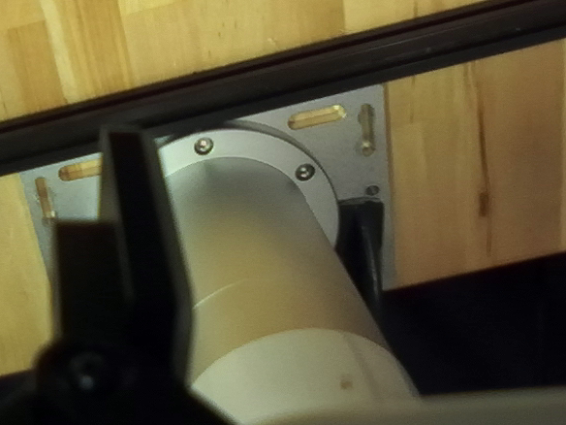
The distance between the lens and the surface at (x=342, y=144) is 54 cm.
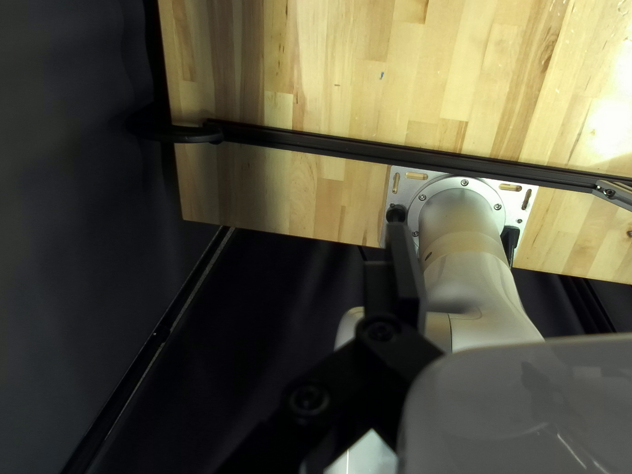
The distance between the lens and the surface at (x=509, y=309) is 37 cm.
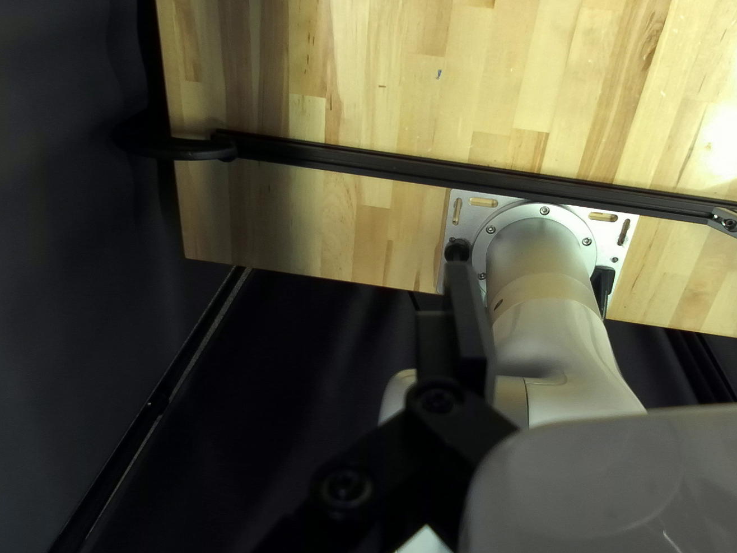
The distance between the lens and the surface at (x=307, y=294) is 97 cm.
